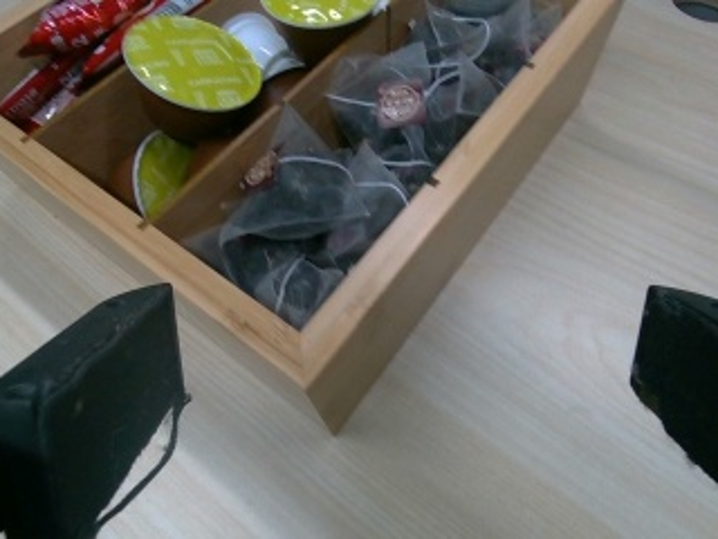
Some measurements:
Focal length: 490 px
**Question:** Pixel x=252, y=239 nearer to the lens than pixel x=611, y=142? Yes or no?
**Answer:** yes

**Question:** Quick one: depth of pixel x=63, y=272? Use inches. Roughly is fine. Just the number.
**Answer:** 10

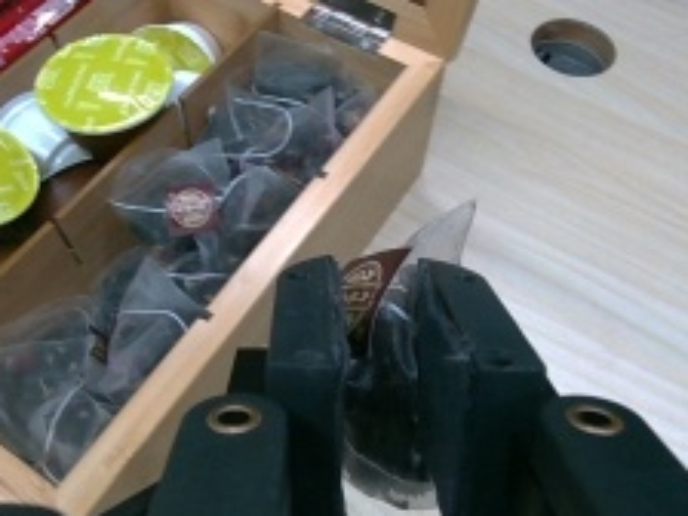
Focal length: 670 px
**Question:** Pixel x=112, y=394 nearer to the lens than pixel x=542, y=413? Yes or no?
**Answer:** no

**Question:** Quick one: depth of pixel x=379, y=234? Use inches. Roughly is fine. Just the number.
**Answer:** 13

